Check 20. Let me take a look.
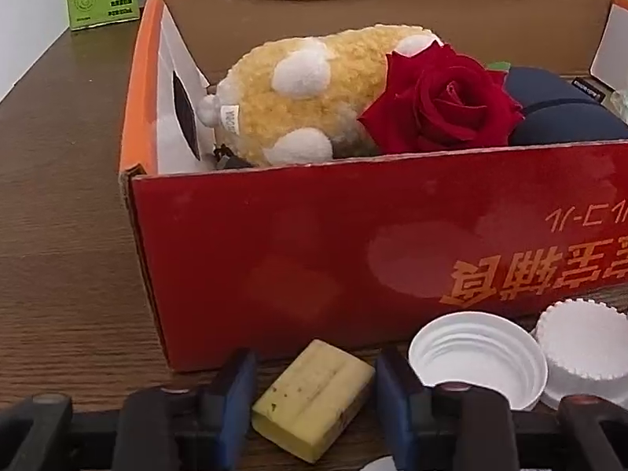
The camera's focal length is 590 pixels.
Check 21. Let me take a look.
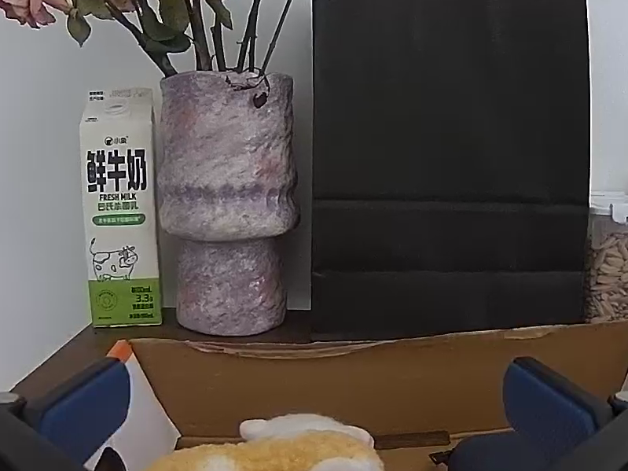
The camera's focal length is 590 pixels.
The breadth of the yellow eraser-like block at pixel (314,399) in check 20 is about 2.2 centimetres.
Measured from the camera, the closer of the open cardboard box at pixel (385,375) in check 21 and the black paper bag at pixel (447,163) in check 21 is the open cardboard box.
